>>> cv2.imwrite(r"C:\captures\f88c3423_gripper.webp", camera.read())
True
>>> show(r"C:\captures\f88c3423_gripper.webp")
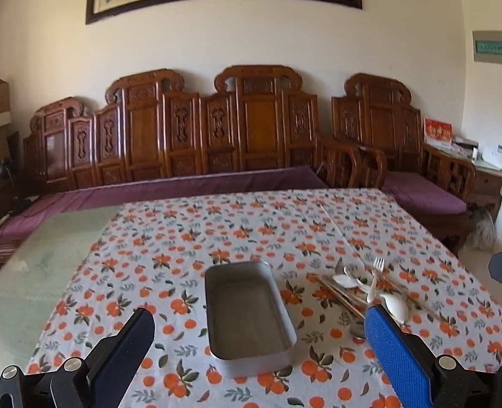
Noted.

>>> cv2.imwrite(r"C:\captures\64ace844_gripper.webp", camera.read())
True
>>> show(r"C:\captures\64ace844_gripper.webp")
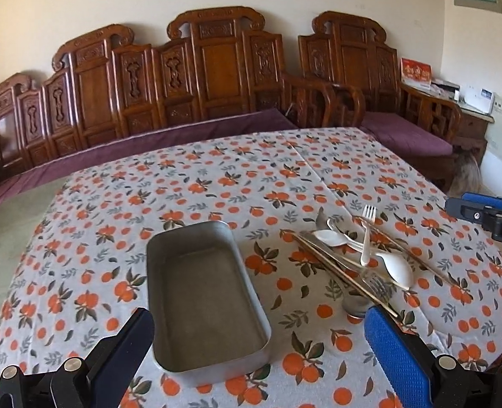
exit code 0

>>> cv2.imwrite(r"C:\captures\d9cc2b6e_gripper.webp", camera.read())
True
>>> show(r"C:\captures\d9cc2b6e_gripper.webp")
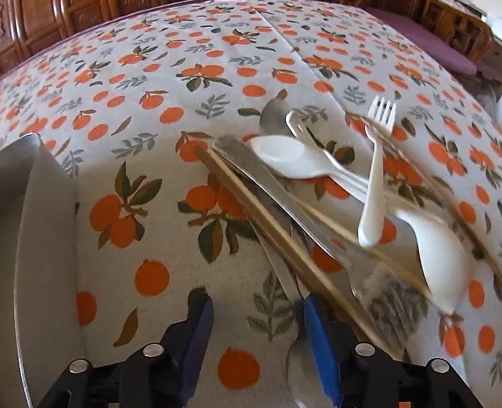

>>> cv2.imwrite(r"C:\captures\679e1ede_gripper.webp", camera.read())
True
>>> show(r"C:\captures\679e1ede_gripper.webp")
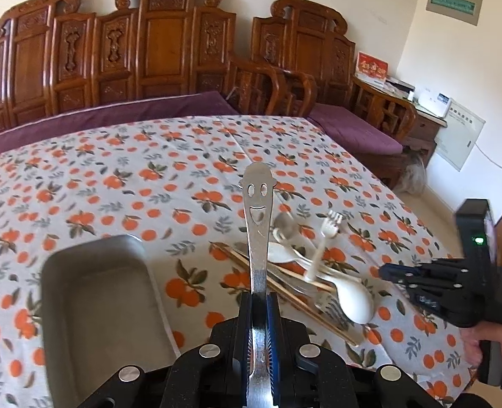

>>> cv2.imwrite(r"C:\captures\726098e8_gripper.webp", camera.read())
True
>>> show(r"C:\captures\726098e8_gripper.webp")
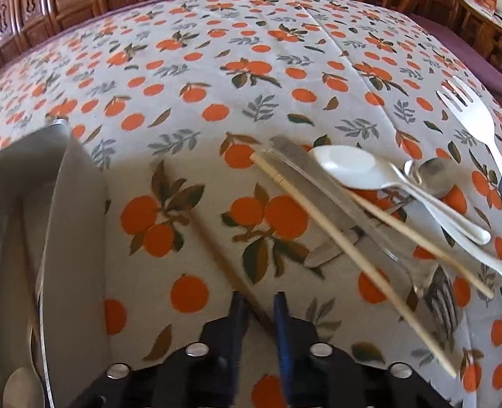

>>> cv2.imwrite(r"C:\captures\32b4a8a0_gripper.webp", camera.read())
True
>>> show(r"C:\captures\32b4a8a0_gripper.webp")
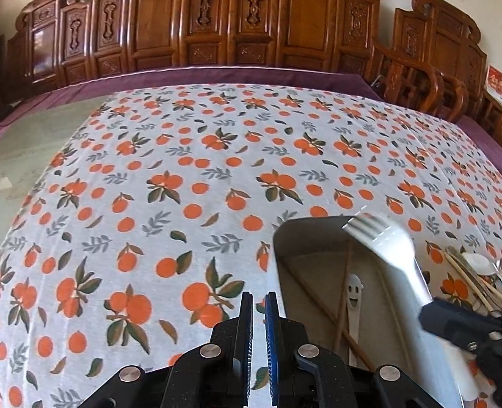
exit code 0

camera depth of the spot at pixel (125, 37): 98 centimetres
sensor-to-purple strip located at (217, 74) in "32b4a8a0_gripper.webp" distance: 96 centimetres
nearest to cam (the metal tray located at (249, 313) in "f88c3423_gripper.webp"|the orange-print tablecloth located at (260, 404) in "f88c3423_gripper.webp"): the orange-print tablecloth
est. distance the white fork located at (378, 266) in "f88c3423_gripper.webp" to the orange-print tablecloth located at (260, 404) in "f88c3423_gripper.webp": 40 centimetres
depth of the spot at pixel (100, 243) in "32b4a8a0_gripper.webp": 24 centimetres
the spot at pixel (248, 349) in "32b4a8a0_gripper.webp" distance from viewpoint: 8 centimetres
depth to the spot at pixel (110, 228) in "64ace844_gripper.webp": 46 centimetres
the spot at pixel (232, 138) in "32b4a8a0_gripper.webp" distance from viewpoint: 39 centimetres
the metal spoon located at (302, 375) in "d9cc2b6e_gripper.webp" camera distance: 11 centimetres
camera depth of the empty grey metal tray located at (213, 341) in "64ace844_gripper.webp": 27 centimetres
